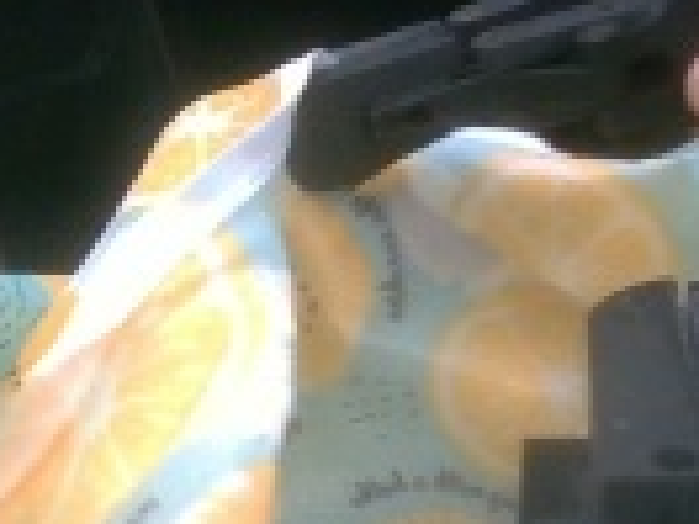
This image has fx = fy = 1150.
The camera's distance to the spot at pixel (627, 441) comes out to 8 centimetres.
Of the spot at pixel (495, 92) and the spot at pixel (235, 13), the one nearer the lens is the spot at pixel (495, 92).
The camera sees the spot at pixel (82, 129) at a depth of 164 centimetres.
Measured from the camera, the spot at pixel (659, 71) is 23 centimetres away.
